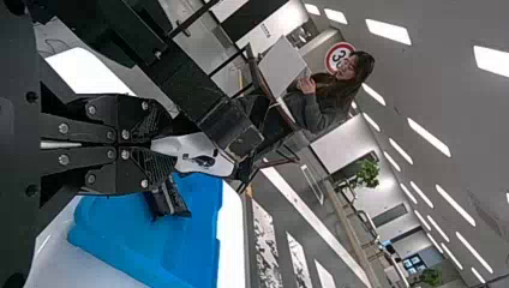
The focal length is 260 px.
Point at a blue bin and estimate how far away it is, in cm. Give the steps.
Position in the image: (163, 251)
Opposite edges: (71, 231), (215, 231)
Span in pixels = 215 - 71 = 144 px
Real span ≈ 23.7 cm
Depth = focal length · real span / span in pixels = 260 · 23.7 / 144 = 42.8 cm
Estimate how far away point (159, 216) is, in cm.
48.0
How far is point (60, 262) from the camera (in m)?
0.32
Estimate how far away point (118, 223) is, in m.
0.40
